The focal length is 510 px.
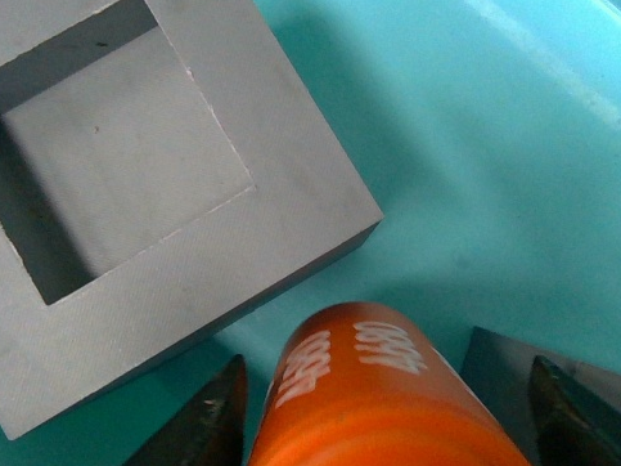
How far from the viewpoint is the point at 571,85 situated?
7.10 inches

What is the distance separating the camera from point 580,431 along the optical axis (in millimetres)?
80

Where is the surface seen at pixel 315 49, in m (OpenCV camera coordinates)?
(0.002, -0.066, 0.187)

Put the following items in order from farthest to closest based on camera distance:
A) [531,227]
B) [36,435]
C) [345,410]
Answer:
[531,227]
[36,435]
[345,410]

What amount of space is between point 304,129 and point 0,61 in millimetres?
65

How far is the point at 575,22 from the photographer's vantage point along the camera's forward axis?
0.599ft

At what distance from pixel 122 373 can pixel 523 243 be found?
0.135 metres

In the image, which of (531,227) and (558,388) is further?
(531,227)

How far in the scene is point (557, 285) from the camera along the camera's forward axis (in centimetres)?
17.1

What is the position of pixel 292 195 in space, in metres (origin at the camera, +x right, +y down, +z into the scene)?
(-0.003, -0.007, 0.102)

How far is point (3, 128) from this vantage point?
120mm

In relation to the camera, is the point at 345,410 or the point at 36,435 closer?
the point at 345,410

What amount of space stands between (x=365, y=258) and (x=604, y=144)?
94 millimetres

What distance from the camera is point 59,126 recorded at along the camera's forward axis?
120 mm

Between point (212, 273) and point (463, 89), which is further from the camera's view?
point (463, 89)

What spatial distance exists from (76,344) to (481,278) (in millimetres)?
127

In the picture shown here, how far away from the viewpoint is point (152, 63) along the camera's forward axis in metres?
0.119

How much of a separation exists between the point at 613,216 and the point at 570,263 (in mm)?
23

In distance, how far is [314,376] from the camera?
0.277 ft

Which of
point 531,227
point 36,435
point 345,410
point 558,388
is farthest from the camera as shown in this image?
point 531,227

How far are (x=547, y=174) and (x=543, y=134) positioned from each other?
15 millimetres

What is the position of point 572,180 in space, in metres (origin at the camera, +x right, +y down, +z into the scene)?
(0.092, -0.018, 0.176)

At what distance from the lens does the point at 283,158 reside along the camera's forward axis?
0.103m
